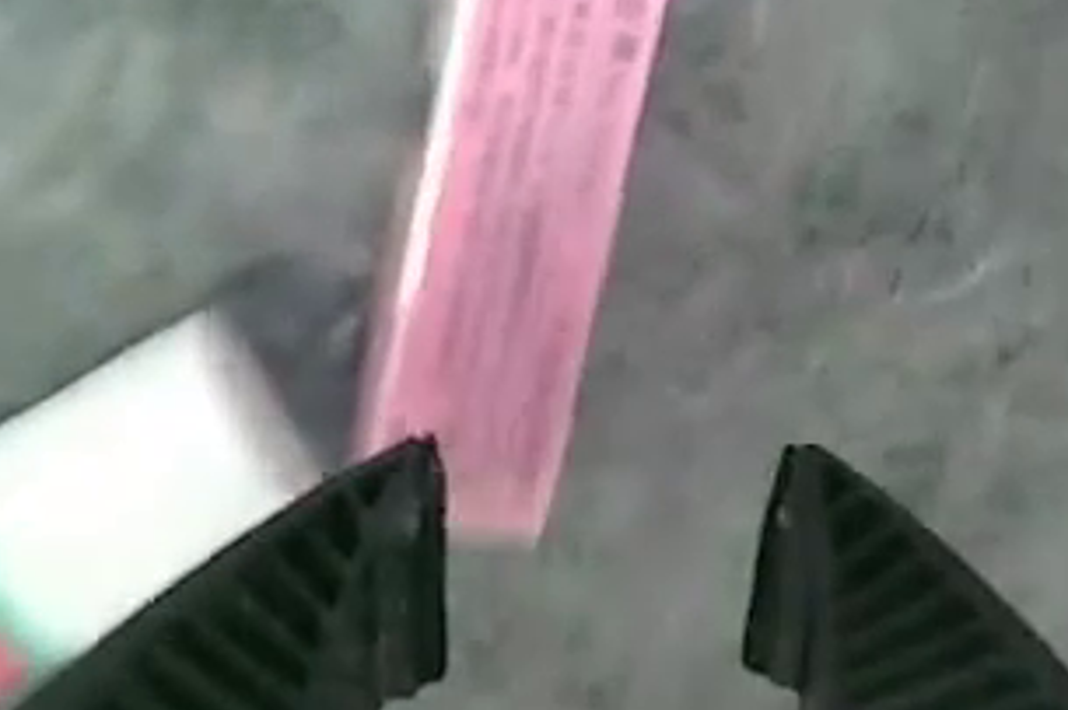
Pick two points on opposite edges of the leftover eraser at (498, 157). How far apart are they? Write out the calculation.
True size ~ 1.6 cm
Opposite edges: (424, 142), (623, 183)
Size in the image = sqrt((623 - 424)**2 + (183 - 142)**2) = 203 px
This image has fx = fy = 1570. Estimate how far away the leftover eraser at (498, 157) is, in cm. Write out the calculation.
Distance from the camera = focal length * true size / size in the image = 1570 * 1.6 / 203 = 12.4 cm
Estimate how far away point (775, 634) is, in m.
0.11
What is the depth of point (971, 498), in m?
0.15
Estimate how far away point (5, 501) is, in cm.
12.2
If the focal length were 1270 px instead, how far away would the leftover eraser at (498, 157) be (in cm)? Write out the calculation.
Distance from the camera = focal length * true size / size in the image = 1270 * 1.6 / 203 = 10.0 cm
